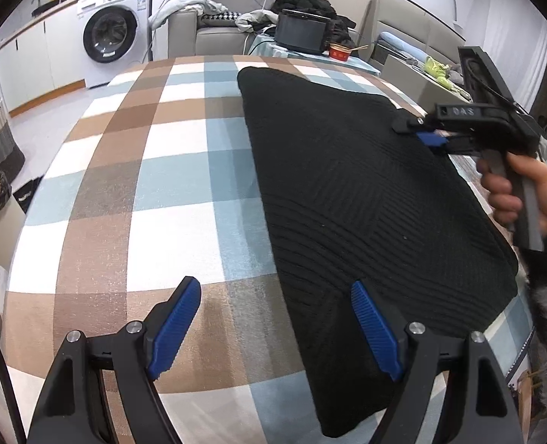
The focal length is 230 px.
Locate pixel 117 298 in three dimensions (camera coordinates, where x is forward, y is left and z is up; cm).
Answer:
(13.2, 11.0, -5.5)

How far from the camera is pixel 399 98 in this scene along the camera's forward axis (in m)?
0.496

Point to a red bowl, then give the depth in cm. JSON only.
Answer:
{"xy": [341, 50], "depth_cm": 102.7}

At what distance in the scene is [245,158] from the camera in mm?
238

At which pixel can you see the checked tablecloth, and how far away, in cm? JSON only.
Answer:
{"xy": [160, 192], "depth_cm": 19.5}

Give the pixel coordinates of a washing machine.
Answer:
(111, 36)

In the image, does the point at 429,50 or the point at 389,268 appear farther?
the point at 429,50

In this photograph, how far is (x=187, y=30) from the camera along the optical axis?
123.3 centimetres

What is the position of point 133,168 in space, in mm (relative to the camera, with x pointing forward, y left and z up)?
(208, 146, 56)

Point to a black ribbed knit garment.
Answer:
(357, 192)

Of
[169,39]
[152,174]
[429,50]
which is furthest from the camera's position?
[429,50]

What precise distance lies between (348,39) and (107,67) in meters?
2.089

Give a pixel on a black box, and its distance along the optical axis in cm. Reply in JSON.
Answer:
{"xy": [300, 30], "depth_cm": 92.3}

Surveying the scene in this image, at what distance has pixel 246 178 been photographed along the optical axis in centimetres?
22.1

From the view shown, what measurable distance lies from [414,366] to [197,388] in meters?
0.121

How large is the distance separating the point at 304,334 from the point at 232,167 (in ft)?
0.555

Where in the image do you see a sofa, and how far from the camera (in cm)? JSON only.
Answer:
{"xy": [213, 33], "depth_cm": 129.8}

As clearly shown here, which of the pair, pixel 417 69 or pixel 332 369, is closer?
pixel 332 369

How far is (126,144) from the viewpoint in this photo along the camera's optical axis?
0.229 metres

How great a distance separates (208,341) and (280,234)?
0.277 ft

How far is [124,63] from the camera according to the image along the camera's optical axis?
1409 millimetres

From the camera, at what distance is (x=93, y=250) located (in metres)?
0.148

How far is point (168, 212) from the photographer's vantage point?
18.3 centimetres
